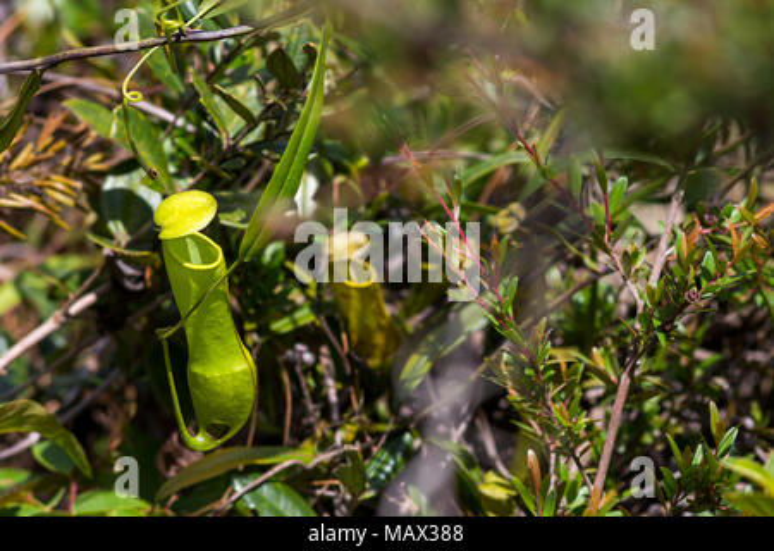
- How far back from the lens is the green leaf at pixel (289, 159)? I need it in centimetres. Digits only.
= 40.9
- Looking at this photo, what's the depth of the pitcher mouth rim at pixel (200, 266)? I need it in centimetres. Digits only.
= 41.8
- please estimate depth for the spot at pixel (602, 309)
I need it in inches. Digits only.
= 22.6
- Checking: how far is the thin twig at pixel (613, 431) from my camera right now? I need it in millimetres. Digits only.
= 461
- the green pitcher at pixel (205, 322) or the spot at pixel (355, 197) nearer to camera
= green pitcher at pixel (205, 322)
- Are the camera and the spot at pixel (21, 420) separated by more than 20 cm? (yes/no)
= Yes
